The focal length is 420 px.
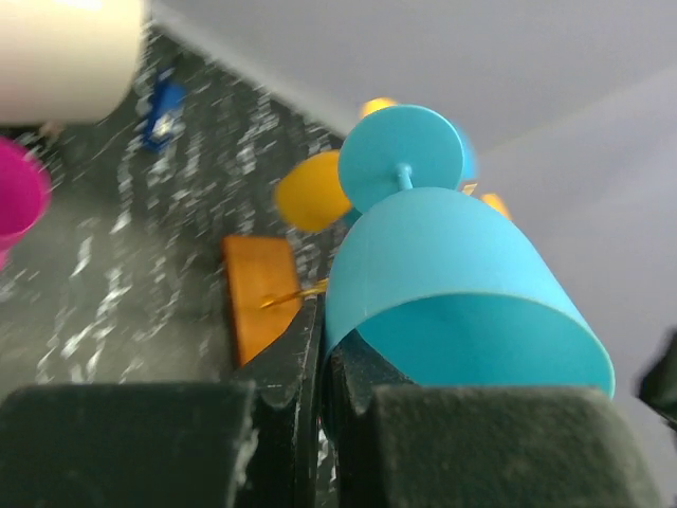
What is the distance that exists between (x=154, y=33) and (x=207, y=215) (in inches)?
12.09

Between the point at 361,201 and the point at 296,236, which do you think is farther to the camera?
the point at 296,236

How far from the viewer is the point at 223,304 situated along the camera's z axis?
1.948ft

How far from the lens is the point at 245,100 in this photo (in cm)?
74.7

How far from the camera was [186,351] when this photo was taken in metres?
0.535

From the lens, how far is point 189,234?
58.8 centimetres

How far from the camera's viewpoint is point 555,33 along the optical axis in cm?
74.4

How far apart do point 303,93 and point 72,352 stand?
63.6cm

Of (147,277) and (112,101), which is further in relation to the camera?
(147,277)

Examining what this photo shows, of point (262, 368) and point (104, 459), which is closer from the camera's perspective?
point (104, 459)

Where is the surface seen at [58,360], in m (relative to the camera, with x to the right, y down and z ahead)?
(-0.288, 0.110, 0.434)

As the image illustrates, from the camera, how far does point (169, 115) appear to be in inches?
22.71

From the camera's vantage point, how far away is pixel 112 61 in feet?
1.224

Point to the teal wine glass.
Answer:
[456, 275]

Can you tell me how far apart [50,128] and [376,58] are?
560 millimetres

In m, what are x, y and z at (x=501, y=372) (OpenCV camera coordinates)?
(0.059, 0.039, 0.141)

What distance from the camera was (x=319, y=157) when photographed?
0.469m

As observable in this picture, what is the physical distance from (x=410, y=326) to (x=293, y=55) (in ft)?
2.409
